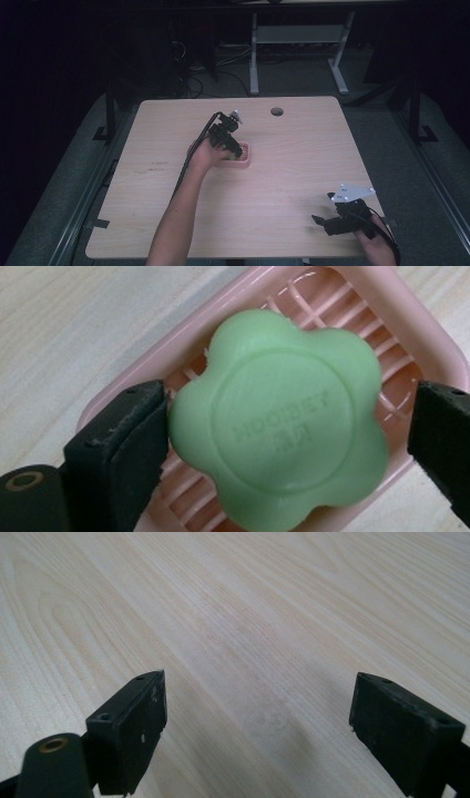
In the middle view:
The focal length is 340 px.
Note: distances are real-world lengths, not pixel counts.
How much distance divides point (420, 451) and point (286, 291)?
7.7cm

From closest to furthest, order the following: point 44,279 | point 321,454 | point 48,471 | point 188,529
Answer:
point 48,471 → point 321,454 → point 188,529 → point 44,279

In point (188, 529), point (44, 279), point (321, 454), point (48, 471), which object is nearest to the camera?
point (48, 471)

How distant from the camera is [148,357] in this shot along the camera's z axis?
0.375 feet

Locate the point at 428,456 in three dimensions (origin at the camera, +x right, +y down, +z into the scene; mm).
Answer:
(51, 15, 86)

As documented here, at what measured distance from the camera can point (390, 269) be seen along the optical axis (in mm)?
110

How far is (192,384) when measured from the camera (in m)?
0.098

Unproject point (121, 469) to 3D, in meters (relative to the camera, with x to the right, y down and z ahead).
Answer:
(-0.023, 0.014, 0.071)

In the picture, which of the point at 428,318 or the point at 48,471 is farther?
the point at 428,318

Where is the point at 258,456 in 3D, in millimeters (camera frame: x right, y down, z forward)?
(6, 15, 92)

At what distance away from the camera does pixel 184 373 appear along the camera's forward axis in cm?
12.1

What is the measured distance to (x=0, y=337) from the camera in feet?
0.486

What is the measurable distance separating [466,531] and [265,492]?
0.356ft

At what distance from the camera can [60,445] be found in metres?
0.148

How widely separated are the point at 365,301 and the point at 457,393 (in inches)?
2.07

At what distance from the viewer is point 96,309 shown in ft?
0.478

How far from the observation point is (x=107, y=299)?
0.477 ft

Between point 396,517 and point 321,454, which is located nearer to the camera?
point 321,454

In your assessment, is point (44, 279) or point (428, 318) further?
point (44, 279)

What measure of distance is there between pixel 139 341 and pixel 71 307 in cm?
3.2

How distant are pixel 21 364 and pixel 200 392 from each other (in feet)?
0.316

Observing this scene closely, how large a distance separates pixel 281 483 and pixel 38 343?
119 millimetres

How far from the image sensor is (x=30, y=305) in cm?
14.7
